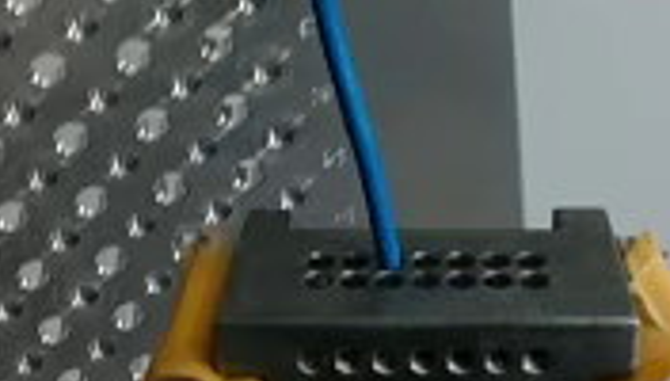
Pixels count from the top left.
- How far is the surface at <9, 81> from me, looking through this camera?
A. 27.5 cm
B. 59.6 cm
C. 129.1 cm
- A.
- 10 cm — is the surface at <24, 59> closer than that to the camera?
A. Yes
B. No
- B.
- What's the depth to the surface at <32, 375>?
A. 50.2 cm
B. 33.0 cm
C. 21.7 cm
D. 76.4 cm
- B.
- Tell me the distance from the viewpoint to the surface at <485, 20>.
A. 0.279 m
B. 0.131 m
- A.
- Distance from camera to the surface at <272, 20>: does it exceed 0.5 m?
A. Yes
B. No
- B.
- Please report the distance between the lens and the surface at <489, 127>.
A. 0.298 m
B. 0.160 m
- A.
